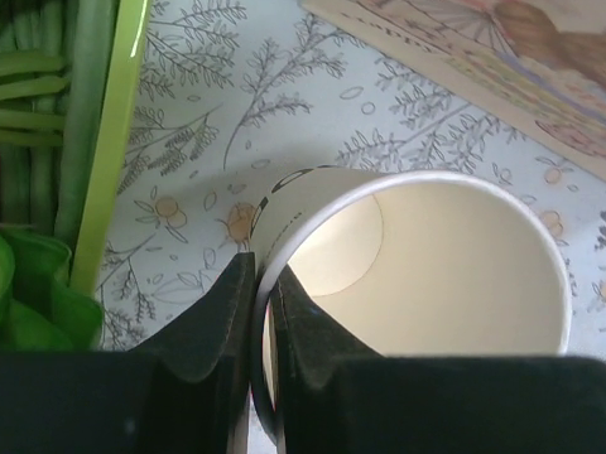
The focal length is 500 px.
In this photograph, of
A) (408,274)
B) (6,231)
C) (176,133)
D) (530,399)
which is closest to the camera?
(530,399)

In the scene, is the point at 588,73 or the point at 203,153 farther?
the point at 203,153

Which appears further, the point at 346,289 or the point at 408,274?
the point at 346,289

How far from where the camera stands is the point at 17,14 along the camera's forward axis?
0.193 metres

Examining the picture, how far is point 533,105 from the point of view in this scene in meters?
0.205

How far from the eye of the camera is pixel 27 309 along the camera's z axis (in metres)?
0.136

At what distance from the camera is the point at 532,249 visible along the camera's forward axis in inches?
5.32

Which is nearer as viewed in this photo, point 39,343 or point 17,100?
point 39,343

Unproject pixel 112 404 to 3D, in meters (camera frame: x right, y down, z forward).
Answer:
(-0.013, 0.012, 0.033)

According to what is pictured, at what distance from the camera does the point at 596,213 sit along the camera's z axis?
0.280 meters

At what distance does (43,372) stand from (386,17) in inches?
7.08

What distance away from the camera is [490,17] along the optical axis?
0.450 feet

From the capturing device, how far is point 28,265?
15.0 centimetres

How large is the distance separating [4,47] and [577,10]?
0.679 feet

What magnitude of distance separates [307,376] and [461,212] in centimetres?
10.6

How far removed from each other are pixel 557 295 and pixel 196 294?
0.172 m

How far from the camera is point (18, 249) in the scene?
6.04 inches

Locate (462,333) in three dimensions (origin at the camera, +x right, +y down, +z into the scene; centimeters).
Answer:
(5.2, 3.5, 16.7)

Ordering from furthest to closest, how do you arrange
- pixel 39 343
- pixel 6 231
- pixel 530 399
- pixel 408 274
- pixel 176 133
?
pixel 176 133 > pixel 408 274 > pixel 6 231 > pixel 39 343 > pixel 530 399

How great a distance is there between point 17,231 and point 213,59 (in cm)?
11.6

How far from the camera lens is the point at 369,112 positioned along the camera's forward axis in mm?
244

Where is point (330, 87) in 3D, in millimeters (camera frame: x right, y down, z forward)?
(13, -67, 237)

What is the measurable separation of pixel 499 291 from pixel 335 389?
12.6 centimetres
